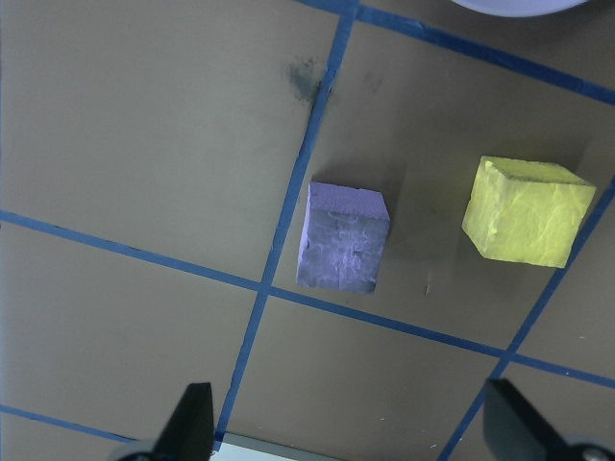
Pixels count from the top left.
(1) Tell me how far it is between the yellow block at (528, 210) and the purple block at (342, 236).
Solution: 12.6 centimeters
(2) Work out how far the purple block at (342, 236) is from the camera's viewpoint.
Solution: 31.3 centimeters
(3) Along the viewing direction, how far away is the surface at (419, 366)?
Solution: 43.1 centimeters
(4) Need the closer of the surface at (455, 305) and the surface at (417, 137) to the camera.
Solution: The surface at (417, 137)
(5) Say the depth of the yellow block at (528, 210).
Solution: 30.0 centimeters
